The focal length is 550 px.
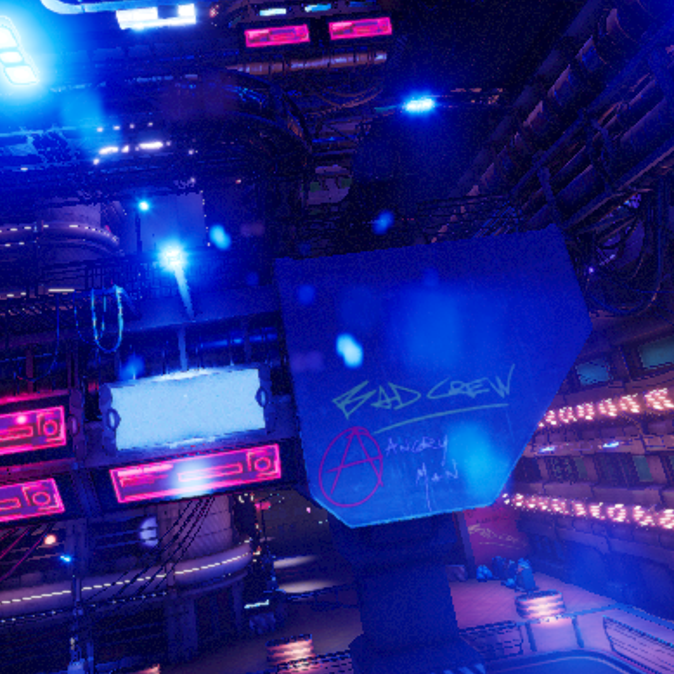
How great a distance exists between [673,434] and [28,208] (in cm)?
3180

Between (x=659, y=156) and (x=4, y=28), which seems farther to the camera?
(x=659, y=156)

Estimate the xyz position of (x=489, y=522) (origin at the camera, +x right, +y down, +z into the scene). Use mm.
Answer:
(9830, 12090, 39778)

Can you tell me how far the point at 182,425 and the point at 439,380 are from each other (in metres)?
5.89

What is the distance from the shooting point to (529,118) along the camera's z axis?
1770cm

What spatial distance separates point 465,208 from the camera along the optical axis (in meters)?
22.7

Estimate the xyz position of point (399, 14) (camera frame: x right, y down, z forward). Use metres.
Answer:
(5.73, -30.64, 50.77)

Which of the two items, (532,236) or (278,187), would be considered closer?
(532,236)

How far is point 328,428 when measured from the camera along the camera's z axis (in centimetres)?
1260

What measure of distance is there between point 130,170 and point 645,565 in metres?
31.3

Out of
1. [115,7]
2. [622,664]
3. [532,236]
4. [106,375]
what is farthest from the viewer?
[622,664]

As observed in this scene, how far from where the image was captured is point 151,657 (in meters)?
29.6

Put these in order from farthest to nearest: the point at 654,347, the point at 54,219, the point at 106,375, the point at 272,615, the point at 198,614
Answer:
the point at 54,219 > the point at 272,615 > the point at 198,614 > the point at 654,347 > the point at 106,375

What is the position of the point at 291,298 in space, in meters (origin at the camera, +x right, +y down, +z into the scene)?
(-1.14, -0.96, 13.12)

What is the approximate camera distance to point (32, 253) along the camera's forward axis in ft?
117

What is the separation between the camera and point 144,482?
12.6m

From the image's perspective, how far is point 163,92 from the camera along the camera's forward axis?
756 inches

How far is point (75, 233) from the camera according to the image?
119 feet

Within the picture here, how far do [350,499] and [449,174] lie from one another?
1517 cm

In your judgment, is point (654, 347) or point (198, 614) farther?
point (198, 614)

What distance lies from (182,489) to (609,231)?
14.5m

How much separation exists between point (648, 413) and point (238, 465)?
20.3 meters

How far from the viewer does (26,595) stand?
28334 millimetres
